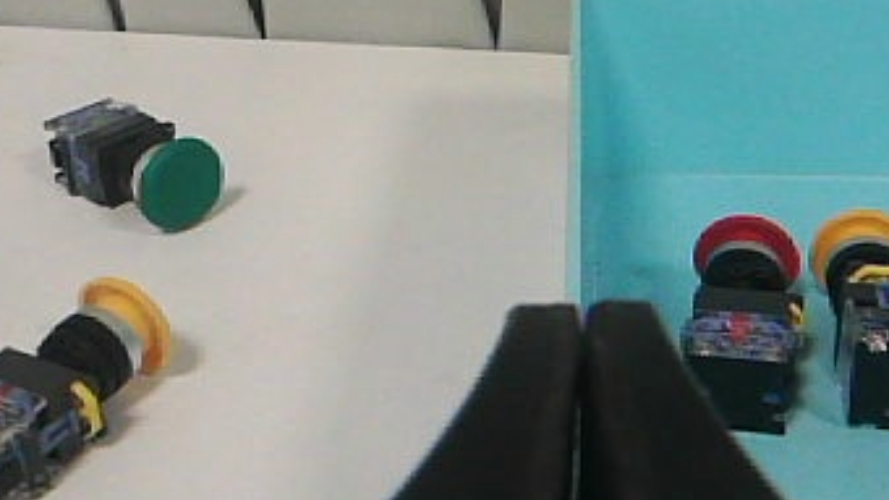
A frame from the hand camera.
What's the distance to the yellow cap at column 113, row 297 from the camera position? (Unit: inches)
17.1 in.

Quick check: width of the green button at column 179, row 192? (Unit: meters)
0.033 m.

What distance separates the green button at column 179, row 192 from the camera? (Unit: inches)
20.7 in.

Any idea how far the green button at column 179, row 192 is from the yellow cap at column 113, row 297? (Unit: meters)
0.095 m.

